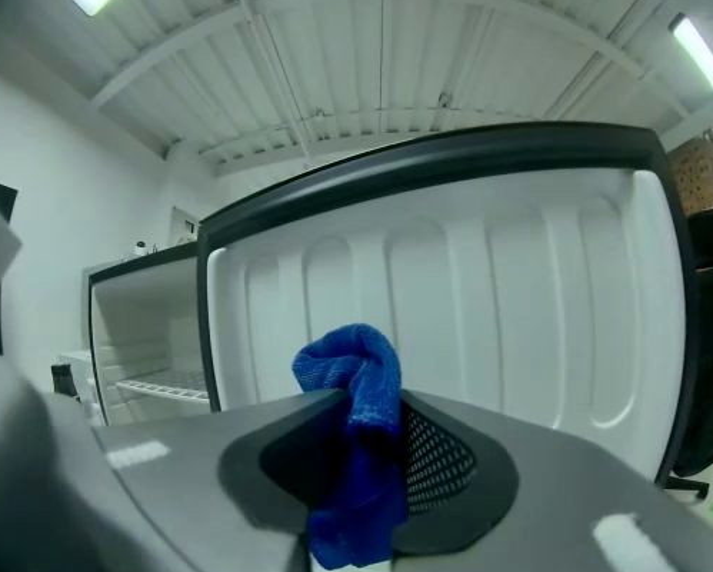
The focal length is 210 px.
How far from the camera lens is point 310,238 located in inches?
5.93

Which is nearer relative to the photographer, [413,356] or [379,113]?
[413,356]

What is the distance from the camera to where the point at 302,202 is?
145 millimetres

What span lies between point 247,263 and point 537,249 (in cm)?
20.7

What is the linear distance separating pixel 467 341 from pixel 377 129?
2515 millimetres

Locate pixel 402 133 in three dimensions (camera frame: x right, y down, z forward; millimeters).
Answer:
(472, -1658, 2021)

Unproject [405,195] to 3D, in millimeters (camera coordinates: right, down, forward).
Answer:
(30, -57, 126)

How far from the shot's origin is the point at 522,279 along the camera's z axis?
10.0cm

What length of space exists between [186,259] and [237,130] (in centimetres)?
238.3

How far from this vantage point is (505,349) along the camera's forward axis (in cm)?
10.2

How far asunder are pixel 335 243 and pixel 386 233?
3.6 cm

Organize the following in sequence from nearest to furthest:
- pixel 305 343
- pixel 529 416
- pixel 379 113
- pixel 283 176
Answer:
pixel 529 416
pixel 305 343
pixel 379 113
pixel 283 176

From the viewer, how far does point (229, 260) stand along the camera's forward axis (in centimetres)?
17.4

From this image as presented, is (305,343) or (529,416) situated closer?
(529,416)

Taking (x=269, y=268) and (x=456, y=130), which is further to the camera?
(x=269, y=268)

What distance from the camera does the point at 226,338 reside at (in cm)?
16.2

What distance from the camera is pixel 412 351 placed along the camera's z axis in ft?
0.40

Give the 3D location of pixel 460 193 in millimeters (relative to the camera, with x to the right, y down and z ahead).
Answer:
(61, -55, 114)

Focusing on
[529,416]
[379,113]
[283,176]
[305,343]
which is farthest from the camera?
[283,176]

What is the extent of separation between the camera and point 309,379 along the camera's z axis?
113 millimetres

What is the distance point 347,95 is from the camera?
1.53 meters

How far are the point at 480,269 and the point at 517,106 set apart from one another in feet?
8.95

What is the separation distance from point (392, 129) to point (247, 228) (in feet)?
8.11
